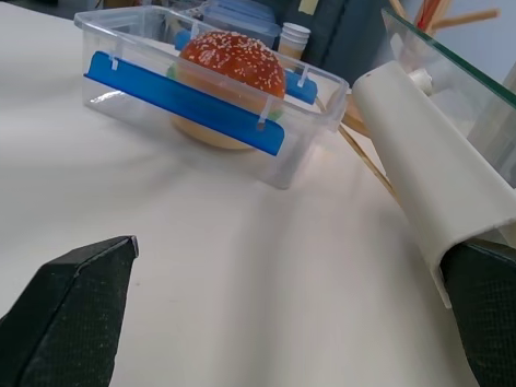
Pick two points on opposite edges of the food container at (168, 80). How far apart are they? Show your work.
True size ≈ 17.8 cm
Opposite edges: (83, 46), (313, 139)
Size in the image = √((313 - 83)² + (139 - 46)²) = 248 px
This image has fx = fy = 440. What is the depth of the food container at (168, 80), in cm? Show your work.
Depth = focal length × true size / size in the image = 440 × 17.8 / 248 = 31.6 cm
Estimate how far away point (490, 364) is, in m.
0.078
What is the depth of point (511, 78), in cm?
27.1
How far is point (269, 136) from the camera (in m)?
0.299
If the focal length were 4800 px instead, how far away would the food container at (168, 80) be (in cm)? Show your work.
Depth = focal length × true size / size in the image = 4800 × 17.8 / 248 = 344.5 cm
